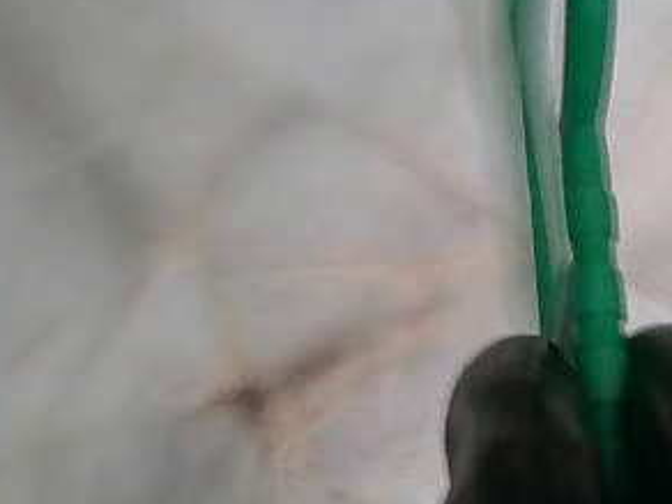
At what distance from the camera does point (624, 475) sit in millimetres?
73

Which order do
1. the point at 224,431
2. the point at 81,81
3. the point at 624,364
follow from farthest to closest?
the point at 81,81
the point at 224,431
the point at 624,364

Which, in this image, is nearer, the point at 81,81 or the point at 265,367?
the point at 265,367

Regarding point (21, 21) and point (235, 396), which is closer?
point (235, 396)

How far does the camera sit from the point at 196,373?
68.9 cm

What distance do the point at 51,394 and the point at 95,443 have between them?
5.4 cm

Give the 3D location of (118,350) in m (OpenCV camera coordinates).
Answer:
(-0.161, 0.076, 0.711)

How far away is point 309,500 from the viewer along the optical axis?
0.647 m

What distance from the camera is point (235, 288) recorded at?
2.322ft

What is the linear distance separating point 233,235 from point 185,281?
5.1 centimetres

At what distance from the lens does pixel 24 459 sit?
27.36 inches

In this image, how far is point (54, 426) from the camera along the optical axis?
0.699 metres

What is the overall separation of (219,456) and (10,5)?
50.1cm

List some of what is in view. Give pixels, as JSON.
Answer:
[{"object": "green hanger", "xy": [581, 134]}]

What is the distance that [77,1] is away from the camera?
905mm

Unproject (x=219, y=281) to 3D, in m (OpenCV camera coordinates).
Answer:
(-0.086, 0.024, 0.714)

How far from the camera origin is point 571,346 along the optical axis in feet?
0.275

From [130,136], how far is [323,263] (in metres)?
0.233
